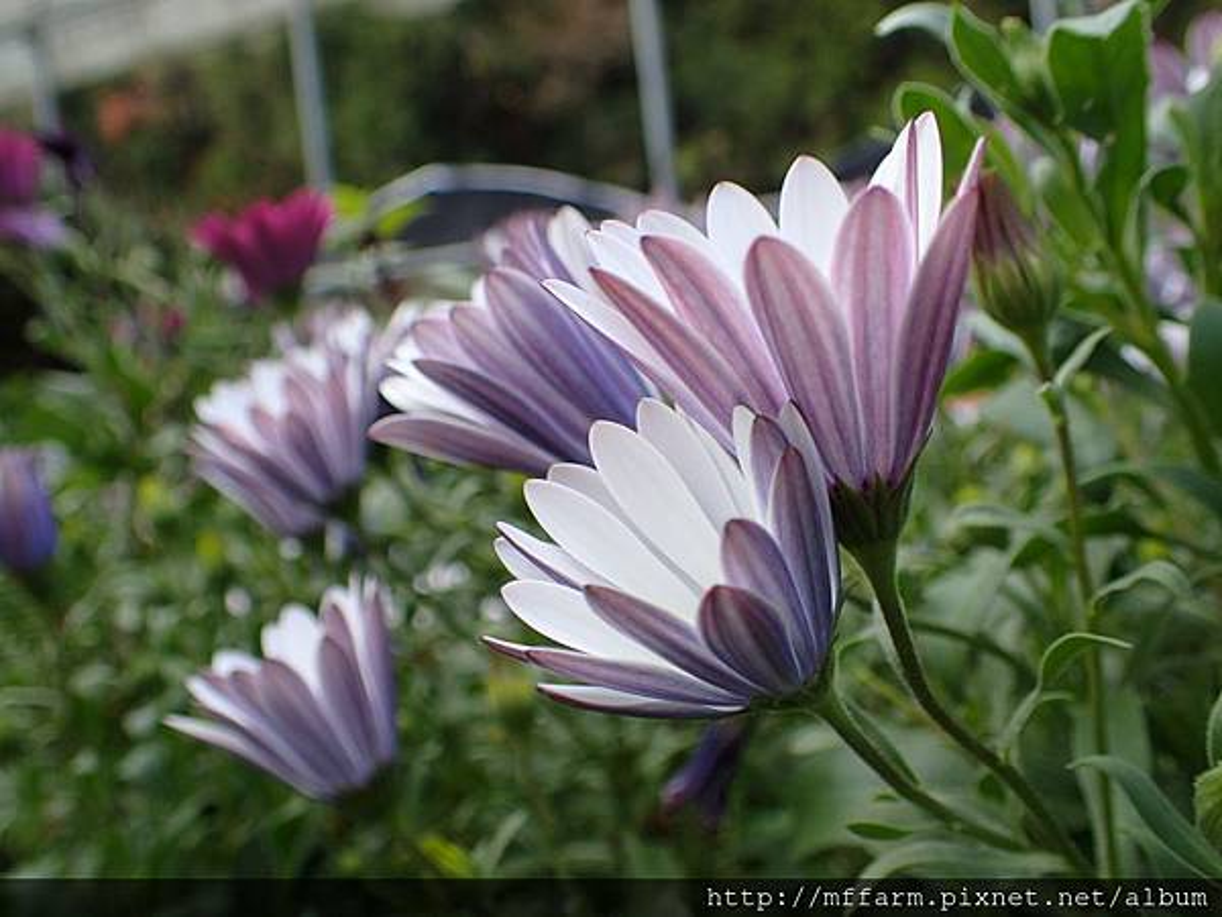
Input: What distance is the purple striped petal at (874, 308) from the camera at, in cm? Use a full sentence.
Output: The purple striped petal at (874, 308) is at a depth of 25.9 centimetres.
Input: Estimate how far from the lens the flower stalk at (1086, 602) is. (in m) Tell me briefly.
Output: The flower stalk at (1086, 602) sits 0.323 metres from the camera.
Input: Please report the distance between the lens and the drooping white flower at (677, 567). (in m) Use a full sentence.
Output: The range from the camera to the drooping white flower at (677, 567) is 0.263 metres.
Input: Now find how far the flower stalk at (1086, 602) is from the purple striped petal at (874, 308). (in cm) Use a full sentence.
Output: The purple striped petal at (874, 308) and the flower stalk at (1086, 602) sit about 8.4 centimetres from each other.
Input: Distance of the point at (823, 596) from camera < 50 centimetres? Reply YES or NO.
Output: YES
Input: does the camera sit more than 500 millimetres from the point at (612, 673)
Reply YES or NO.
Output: NO
